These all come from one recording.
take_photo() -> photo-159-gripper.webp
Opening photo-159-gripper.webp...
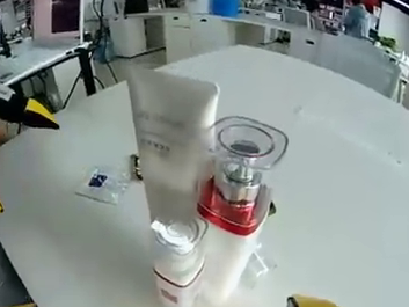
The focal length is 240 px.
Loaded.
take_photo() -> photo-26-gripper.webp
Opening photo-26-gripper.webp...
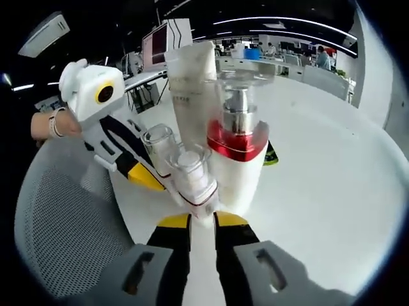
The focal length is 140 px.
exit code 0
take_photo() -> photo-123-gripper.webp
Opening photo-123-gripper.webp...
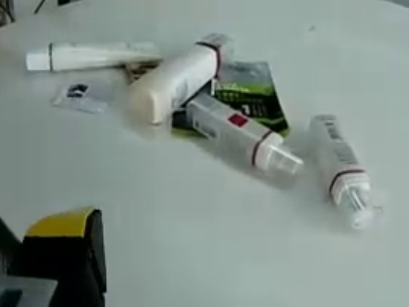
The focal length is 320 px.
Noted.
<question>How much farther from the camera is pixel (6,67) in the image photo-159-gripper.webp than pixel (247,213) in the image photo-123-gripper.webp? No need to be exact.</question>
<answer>22 cm</answer>
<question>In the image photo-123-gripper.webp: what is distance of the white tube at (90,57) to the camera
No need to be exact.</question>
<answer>37 cm</answer>
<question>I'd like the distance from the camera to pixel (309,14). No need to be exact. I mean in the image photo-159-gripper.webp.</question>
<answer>267 cm</answer>
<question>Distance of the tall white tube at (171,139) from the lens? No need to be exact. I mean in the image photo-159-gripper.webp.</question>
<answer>13 cm</answer>
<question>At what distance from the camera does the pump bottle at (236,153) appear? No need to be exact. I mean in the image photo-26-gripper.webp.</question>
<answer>8 cm</answer>
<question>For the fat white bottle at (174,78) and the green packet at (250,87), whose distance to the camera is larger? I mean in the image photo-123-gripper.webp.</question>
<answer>the green packet</answer>
